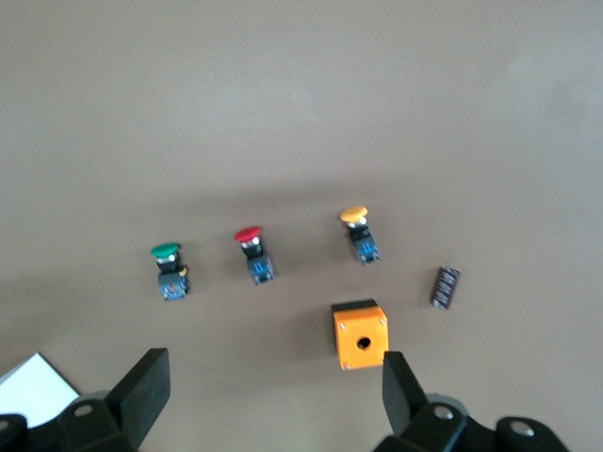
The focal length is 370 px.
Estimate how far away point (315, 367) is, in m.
0.605
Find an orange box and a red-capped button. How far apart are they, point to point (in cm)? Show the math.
Orange box: pixel (359, 320), depth ≈ 52.7 cm
Red-capped button: pixel (246, 234), depth ≈ 51.7 cm
Gap in the image plane ≈ 20.4 cm
Depth gap = 52.7 - 51.7 = 1.0 cm
Distance = sqrt(gap in the image plane^2 + depth gap^2) = sqrt(20.4^2 + 1.0^2) = 20.4 cm
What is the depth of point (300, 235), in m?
0.551
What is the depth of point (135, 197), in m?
0.517
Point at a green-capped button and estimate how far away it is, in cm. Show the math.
Location: (164, 250)
Edge pixels: (152, 254), (179, 246)
Apparent span = sqrt((179 - 152)^2 + (254 - 246)^2) = 28 px
Physical span ≈ 3.8 cm
Distance from the camera = focal length * physical span / apparent span = 370 * 3.8 / 28 = 50.2 cm
